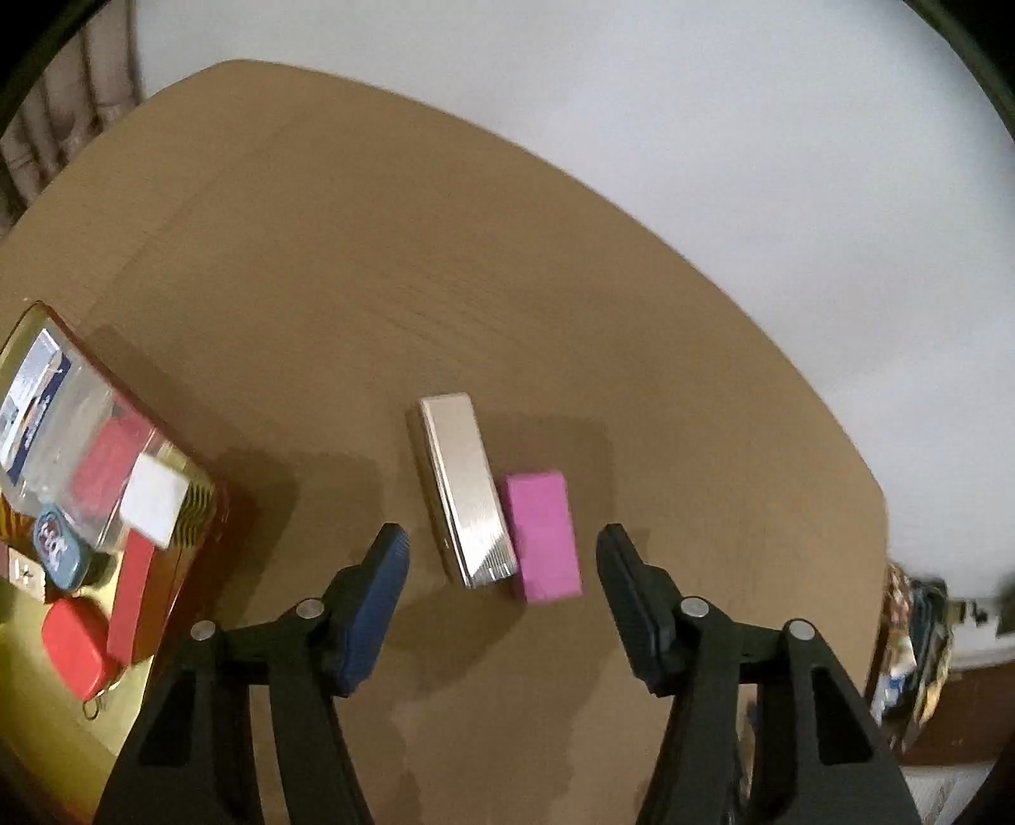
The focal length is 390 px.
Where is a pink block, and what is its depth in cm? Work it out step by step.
Location: (543, 537)
Endpoints: (530, 473), (552, 601)
Apparent size = √((552 - 530)² + (601 - 473)²) = 130 px
Real size ≈ 5.8 cm
Depth = focal length · real size / apparent size = 390 · 5.8 / 130 = 17.4 cm
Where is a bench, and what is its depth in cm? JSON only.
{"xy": [445, 254], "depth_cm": 21.2}
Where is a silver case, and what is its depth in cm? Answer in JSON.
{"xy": [464, 489], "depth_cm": 15.4}
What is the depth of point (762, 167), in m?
0.20
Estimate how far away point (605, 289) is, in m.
0.25
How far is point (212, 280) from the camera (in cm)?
15.5
